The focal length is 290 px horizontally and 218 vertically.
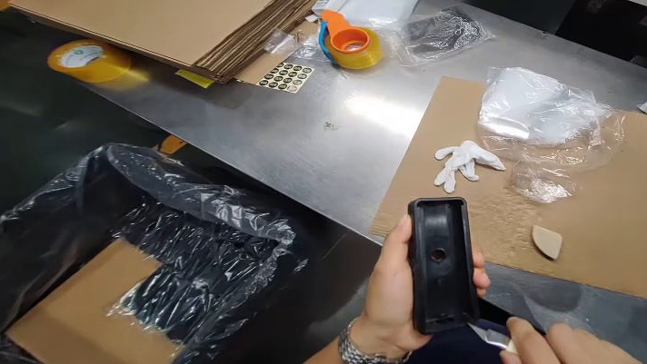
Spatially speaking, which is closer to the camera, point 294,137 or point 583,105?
point 583,105

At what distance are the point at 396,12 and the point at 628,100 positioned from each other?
23.04 inches

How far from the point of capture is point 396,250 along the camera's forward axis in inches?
9.11

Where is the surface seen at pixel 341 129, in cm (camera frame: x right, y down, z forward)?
(3.0, -13.6, 59.7)

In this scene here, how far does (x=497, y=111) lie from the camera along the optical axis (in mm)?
460

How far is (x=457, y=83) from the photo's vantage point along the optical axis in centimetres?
52.7

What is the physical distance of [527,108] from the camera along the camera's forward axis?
43.9cm

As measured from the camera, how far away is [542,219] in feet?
1.396

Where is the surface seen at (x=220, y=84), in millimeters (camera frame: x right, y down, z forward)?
(-205, -277, 718)

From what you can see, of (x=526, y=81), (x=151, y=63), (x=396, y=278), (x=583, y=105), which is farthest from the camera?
(x=151, y=63)

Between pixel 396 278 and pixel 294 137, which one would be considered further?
pixel 294 137

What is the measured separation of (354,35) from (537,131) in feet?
1.522

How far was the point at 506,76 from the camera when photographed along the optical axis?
47.0cm

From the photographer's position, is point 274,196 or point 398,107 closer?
point 398,107

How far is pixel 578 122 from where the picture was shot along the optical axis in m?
0.399

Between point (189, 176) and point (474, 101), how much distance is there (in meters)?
0.635

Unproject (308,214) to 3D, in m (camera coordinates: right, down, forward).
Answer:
(-0.025, 0.098, 0.794)

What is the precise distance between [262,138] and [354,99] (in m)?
0.202

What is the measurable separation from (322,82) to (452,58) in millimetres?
290

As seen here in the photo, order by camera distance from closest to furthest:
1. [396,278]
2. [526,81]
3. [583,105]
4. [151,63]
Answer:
[396,278] → [583,105] → [526,81] → [151,63]

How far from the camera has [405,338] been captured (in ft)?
0.749

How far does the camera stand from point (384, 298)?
22.8cm

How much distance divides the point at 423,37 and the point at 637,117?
0.506m
